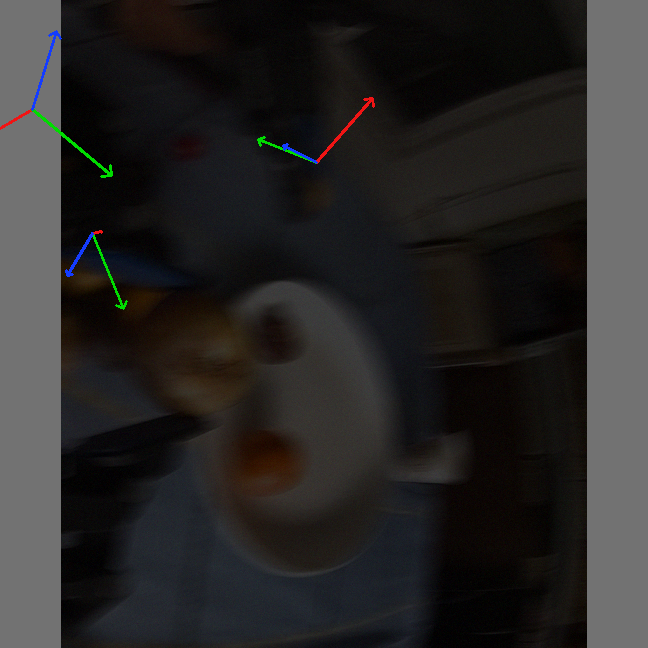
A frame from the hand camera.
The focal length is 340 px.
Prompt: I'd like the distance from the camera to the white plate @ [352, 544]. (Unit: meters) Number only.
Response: 0.266

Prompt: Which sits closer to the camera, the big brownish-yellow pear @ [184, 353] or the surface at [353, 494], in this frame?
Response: big brownish-yellow pear @ [184, 353]

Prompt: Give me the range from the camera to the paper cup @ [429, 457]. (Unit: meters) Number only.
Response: 0.412

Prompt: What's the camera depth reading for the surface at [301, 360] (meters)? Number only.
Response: 0.324

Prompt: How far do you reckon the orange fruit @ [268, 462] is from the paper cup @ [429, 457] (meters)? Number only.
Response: 0.289

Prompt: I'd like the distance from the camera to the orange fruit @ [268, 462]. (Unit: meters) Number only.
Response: 0.204

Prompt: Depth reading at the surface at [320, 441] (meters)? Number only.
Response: 0.313

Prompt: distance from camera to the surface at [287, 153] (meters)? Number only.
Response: 0.151

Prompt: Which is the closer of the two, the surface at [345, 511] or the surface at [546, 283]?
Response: surface at [345, 511]

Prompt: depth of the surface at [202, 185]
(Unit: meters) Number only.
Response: 0.290

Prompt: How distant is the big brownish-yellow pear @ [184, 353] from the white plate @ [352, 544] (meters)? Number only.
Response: 0.267

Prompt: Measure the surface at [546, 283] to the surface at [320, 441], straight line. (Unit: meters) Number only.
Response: 1.559

